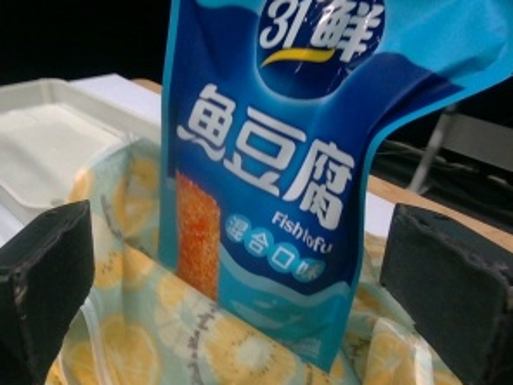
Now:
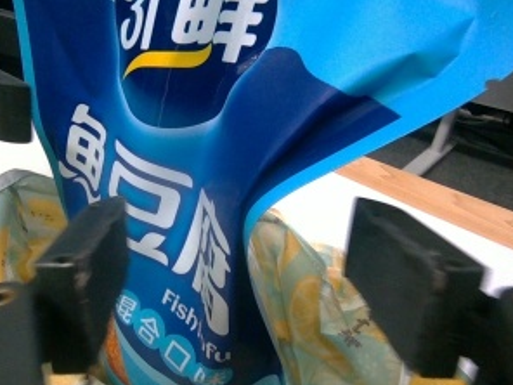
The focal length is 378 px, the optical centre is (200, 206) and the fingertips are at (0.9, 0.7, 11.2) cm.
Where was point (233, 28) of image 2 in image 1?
[350, 40]
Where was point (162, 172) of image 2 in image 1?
[285, 129]
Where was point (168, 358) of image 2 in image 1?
[275, 260]
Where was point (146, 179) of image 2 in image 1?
[273, 133]
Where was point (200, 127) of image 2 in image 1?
[317, 101]
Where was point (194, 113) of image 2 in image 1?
[316, 91]
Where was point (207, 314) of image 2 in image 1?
[320, 217]
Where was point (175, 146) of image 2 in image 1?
[298, 112]
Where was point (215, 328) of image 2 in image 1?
[327, 224]
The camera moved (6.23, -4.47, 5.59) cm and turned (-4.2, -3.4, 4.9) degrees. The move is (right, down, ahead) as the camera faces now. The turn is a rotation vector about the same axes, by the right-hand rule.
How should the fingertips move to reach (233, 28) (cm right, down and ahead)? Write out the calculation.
Match in image 1: (350, 40)
Lens distortion: small
Without the rotation = (350, 40) rotated by (4.2, 3.4, -4.9) degrees = (366, -13)
Disparity in x = 366 − 233 = 133 px
Pixels from centre = 366 − 200 = 166 px
Depth = (focal length × move right − pixels from centre × move ahead) ÷ disparity = (378 × 6.23 − 166 × 5.59) ÷ 133 = (2354.94 − 927.94) ÷ 133 = 1427 ÷ 133 = 10.7 cm
Right of the camera = (x − centre x) × depth ÷ focal length = (233 − 200) × 10.7 ÷ 378 = 0.9 cm
Down from the camera = (y − centre y) × depth ÷ focal length = (28 − 206) × 10.7 ÷ 378 = -5.0 cm
From the fingertips = (right, down, depth) − fingertips = (0.9, -5.0, 10.7) − (0.9, 0.7, 11.2) = (0.0, -5.7, -0.5) cm
If I closed now, would that point be between the fingertips? no
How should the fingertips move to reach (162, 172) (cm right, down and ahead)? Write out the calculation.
Match in image 1: (285, 129)
Lens distortion: small
Without the rotation = (285, 129) rotated by (4.2, 3.4, -4.9) degrees = (302, 90)
Disparity in x = 302 − 162 = 140 px
Pixels from centre = 302 − 200 = 102 px
Depth = (focal length × move right − pixels from centre × move ahead) ÷ disparity = (378 × 6.23 − 102 × 5.59) ÷ 140 = (2354.94 − 570.18) ÷ 140 = 1784.76 ÷ 140 = 12.7 cm
Right of the camera = (x − centre x) × depth ÷ focal length = (162 − 200) × 12.7 ÷ 378 = -1.3 cm
Down from the camera = (y − centre y) × depth ÷ focal length = (172 − 206) × 12.7 ÷ 378 = -1.1 cm
From the fingertips = (right, down, depth) − fingertips = (-1.3, -1.1, 12.7) − (0.9, 0.7, 11.2) = (-2.2, -1.8, 1.5) cm
If I closed now, would that point be between the fingertips? no
